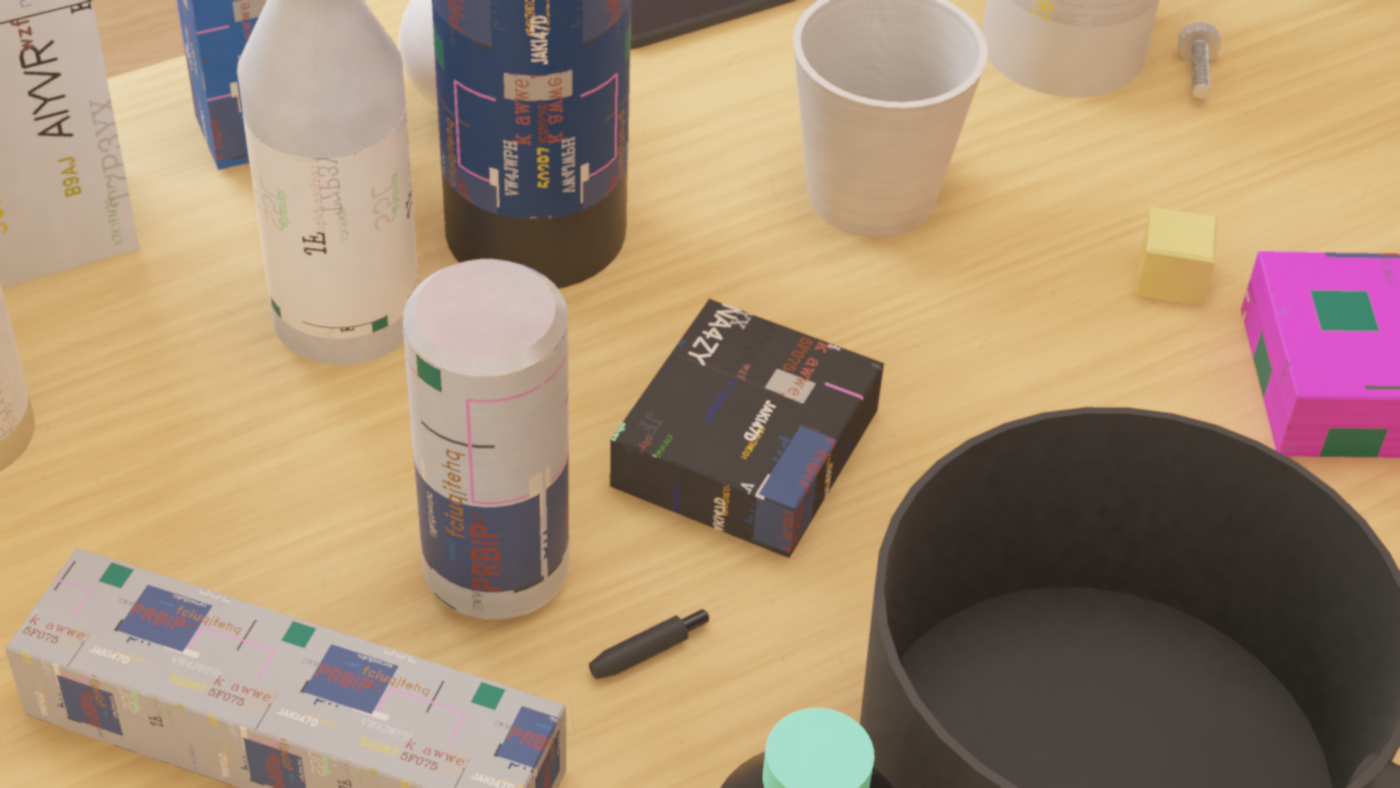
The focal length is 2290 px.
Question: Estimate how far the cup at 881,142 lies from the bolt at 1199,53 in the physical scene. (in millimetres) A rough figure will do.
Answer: I'd say 203 millimeters.

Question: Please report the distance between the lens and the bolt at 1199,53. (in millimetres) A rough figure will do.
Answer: About 1035 millimeters from the camera.

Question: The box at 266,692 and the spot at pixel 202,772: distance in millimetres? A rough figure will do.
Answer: It's about 44 millimeters.

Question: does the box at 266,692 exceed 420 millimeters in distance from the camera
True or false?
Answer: true

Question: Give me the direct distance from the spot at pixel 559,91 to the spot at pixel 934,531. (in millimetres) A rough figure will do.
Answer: Around 224 millimeters.

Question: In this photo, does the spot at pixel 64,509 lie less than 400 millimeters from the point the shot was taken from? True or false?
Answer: false

